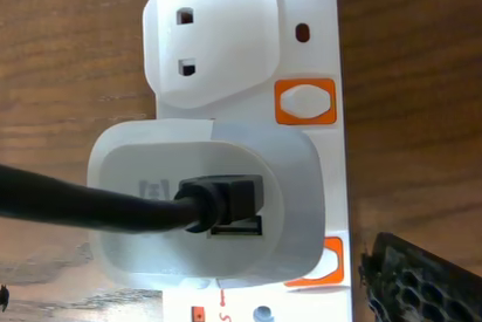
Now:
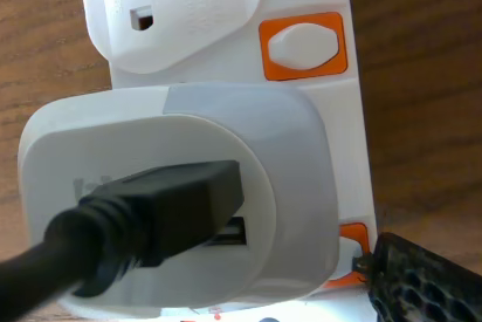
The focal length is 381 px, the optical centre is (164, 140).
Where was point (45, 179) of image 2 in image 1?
[115, 179]
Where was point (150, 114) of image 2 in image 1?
[201, 139]
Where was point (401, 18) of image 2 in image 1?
[377, 87]
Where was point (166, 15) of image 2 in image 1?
[206, 67]
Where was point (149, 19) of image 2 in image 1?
[191, 68]
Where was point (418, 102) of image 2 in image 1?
[386, 151]
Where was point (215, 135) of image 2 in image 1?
[247, 158]
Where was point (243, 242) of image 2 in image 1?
[260, 234]
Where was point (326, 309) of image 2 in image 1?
[311, 302]
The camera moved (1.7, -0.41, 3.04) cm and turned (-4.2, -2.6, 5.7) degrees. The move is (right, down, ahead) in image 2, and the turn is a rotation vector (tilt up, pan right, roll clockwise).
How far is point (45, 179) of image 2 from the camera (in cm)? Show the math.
In image 1: (115, 179)
Lens distortion: small
Corrected for the turn = (115, 179) rotated by (4.2, 2.6, -5.7) degrees = (135, 155)
Disparity in x = 135 - 45 = 90 px
Pixels from centre = 135 - 164 = -29 px
Depth = (focal length × move right - pixels from centre × move ahead) / disparity = (381 × 1.7 - (-29) × 3.04) / 90 = (647.7 - (-88.16)) / 90 = 735.86 / 90 = 8.2 cm
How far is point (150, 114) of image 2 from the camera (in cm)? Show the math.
In image 1: (201, 139)
Lens distortion: small
Corrected for the turn = (201, 139) rotated by (4.2, 2.6, -5.7) degrees = (217, 106)
Disparity in x = 217 - 150 = 67 px
Pixels from centre = 217 - 164 = 53 px
Depth = (focal length × move right - pixels from centre × move ahead) / disparity = (381 × 1.7 - 53 × 3.04) / 67 = (647.7 - 161.12) / 67 = 486.58 / 67 = 7.3 cm
